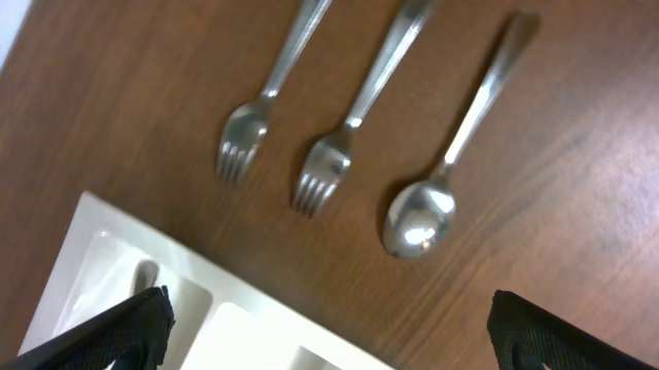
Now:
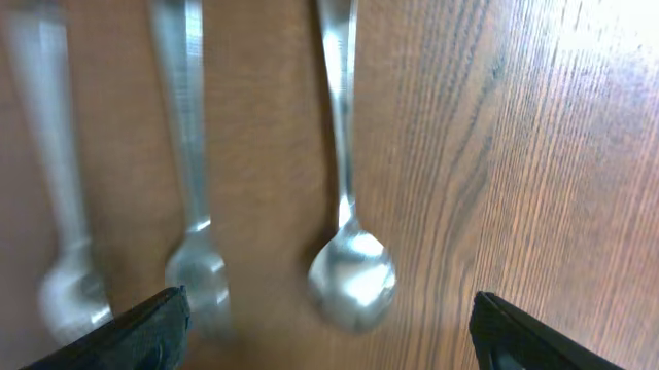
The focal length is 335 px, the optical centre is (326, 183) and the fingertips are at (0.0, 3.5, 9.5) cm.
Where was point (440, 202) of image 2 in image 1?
[499, 201]
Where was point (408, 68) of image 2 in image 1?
[527, 110]
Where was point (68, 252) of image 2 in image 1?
[259, 95]
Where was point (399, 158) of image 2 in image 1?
[491, 159]
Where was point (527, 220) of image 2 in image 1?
[546, 242]
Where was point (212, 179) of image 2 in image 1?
[374, 108]
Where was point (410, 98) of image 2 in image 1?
[518, 127]
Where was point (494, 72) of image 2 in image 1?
[576, 142]
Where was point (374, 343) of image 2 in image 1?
[402, 270]
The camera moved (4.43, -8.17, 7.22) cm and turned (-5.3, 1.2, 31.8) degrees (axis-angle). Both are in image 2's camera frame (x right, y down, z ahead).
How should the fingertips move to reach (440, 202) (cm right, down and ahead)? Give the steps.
Match in image 1: (499, 201)
Lens distortion: small
With the camera's turn undone = (499, 201) rotated by (5.3, -1.2, -31.8) degrees = (468, 79)
Parallax in y = 79 - 202 = -123 px
Pixels from centre = 79 - 183 = -104 px
Depth = (focal length * move down - pixels from centre * move ahead) / parallax = (335 * (-8.17) - (-104) * 7.22) / (-123) = (-2736.95 - (-750.88)) / (-123) = -1986.07 / (-123) = 16.1 cm
Right of the camera = (x - centre x) * depth / focal length = (440 - 326) * 16.1 / 335 = 5.5 cm
Down from the camera = (y - centre y) * depth / focal length = (202 - 183) * 16.1 / 335 = 0.9 cm
Offset = (right, down, depth) - fingertips = (5.5, 0.9, 16.1) - (0.0, 3.5, 9.5) = (5.5, -2.6, 6.6) cm
Between the fingers? no
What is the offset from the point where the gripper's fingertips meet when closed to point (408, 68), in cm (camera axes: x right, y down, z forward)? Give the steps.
Match in image 1: (527, 110)
Lens distortion: small
With the camera's turn undone = (527, 110) rotated by (5.3, -1.2, -31.8) degrees = (447, -18)
Parallax in y = -18 - 68 = -86 px
Pixels from centre = -18 - 183 = -201 px
Depth = (focal length * move down - pixels from centre * move ahead) / parallax = (335 * (-8.17) - (-201) * 7.22) / (-86) = (-2736.95 - (-1451.22)) / (-86) = -1285.73 / (-86) = 15.0 cm
Right of the camera = (x - centre x) * depth / focal length = (408 - 326) * 15.0 / 335 = 3.7 cm
Down from the camera = (y - centre y) * depth / focal length = (68 - 183) * 15.0 / 335 = -5.1 cm
Offset = (right, down, depth) - fingertips = (3.7, -5.1, 15.0) - (0.0, 3.5, 9.5) = (3.7, -8.6, 5.5) cm
Between the fingers? no
